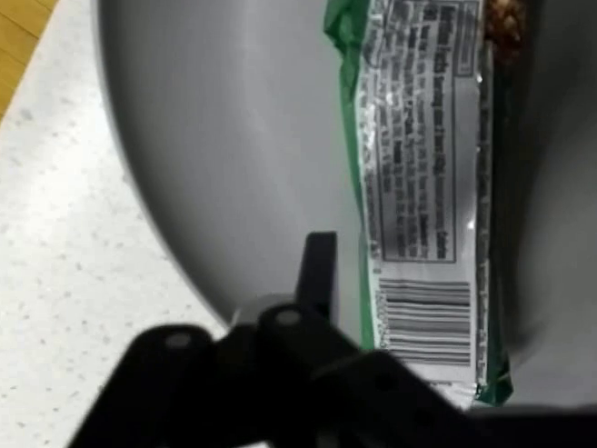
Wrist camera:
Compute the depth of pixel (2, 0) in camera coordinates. Depth: 1.129 metres.
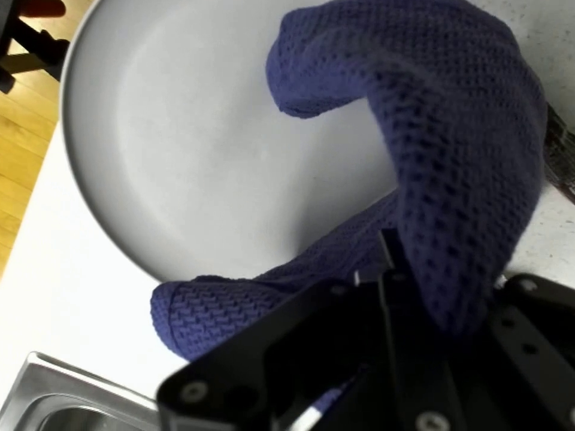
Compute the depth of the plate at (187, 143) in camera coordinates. Depth: 0.314 metres.
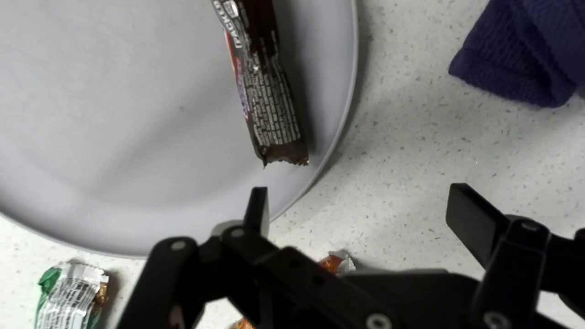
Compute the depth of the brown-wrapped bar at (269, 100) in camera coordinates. Depth: 0.171 metres.
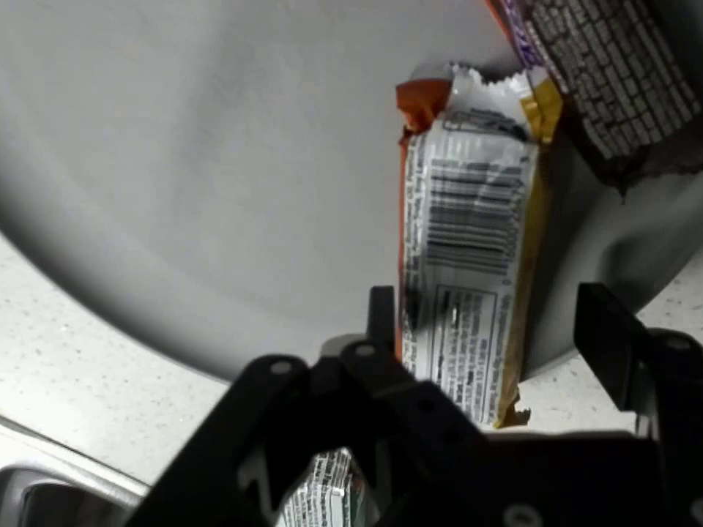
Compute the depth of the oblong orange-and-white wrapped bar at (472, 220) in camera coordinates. Depth: 0.144 metres.
